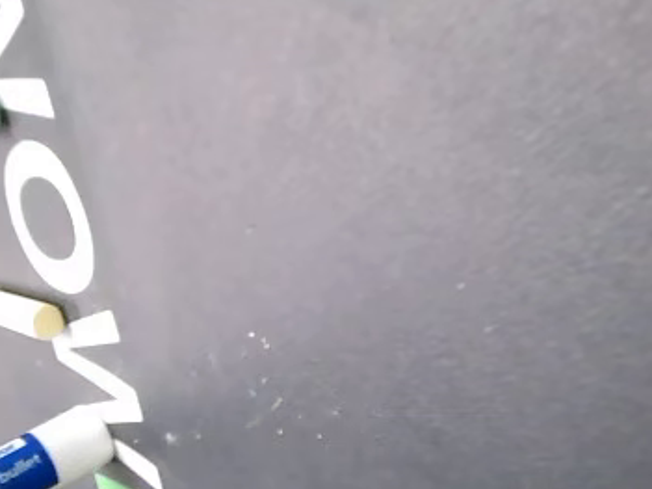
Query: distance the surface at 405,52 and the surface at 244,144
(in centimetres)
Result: 3.2 cm
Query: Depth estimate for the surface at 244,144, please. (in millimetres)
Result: 105 mm
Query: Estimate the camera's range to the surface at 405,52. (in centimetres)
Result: 8.4 cm
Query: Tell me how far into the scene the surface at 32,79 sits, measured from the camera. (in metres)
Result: 0.141 m
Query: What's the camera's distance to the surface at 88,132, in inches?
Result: 5.2 in
